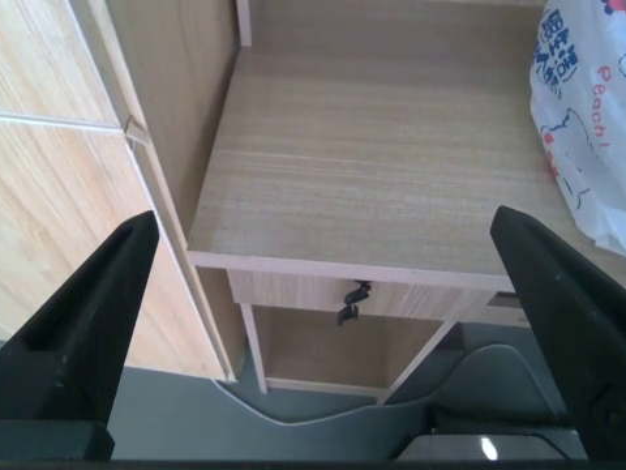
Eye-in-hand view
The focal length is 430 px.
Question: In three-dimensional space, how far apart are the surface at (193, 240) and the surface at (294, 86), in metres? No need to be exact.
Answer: 0.24 m

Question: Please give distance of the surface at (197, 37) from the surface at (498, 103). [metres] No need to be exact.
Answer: 0.36 m

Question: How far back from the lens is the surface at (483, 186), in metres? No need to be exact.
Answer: 0.46 m

